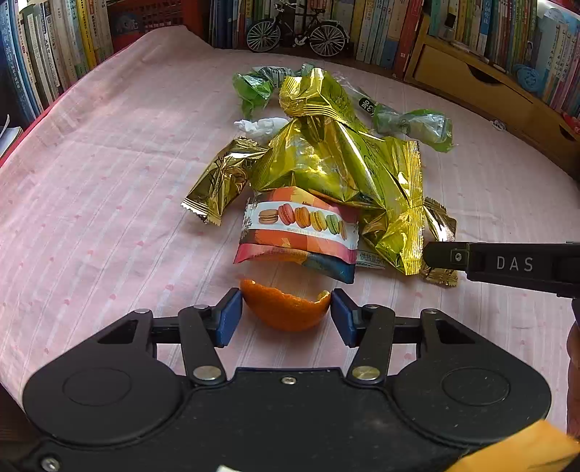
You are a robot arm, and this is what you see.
The distance between the lens and the spot at (x=190, y=30) is 37.1 cm.
The image puts the spot at (x=71, y=339) at a depth of 14.9 cm.
Of the spot at (x=349, y=114) and the spot at (x=202, y=90), the one nearer the lens is the spot at (x=349, y=114).
The depth of the spot at (x=450, y=215) is 23.2 cm.
The depth of the spot at (x=429, y=334) is 7.6 cm.
The spot at (x=126, y=45) sits 39.3 cm from the camera.
